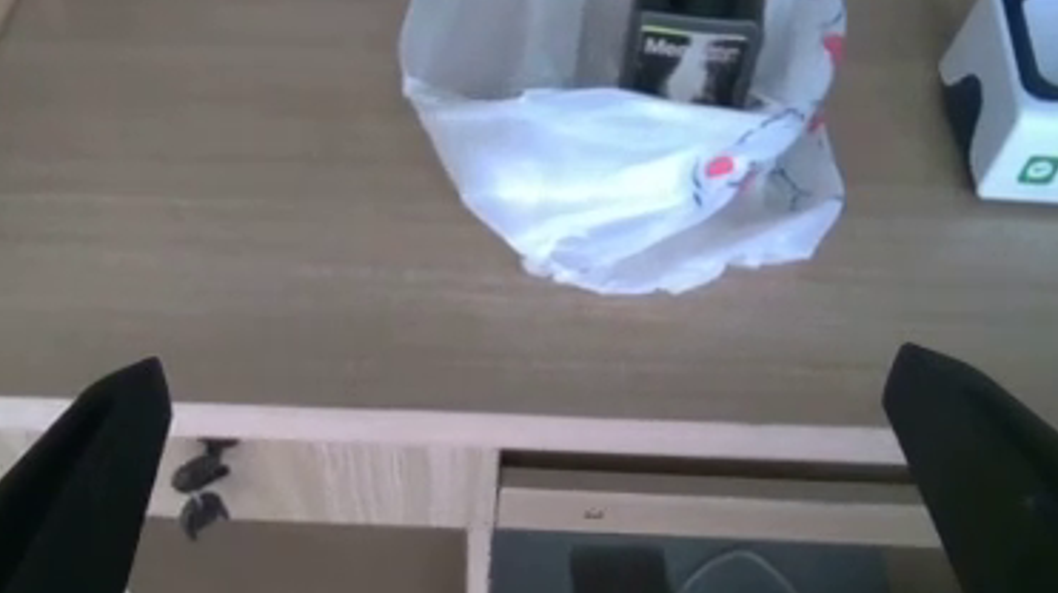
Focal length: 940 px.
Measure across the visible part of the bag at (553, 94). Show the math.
Actual size ≈ 21.2 cm
Edges: (406, 94), (822, 94)
Size in pixels = 822 − 406 = 416 px
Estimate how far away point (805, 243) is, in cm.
47.7
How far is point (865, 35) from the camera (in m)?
0.594
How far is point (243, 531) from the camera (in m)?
1.068
